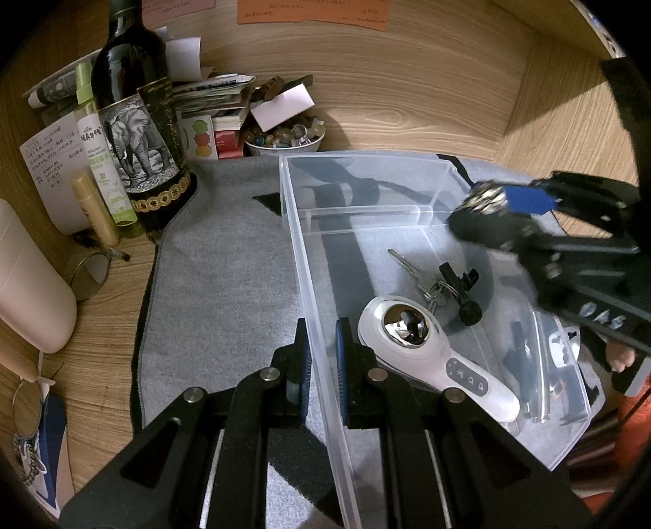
nearer the camera, the surface at <373, 103> or the surface at <143, 299>: The surface at <143, 299>.
measured depth of the surface at <451, 172>: 20.2 cm.
depth at the surface at <447, 311>: 19.0 cm.
the surface at <341, 301> depth estimate: 19.0 cm.
the surface at <139, 288> depth value: 19.1 cm.
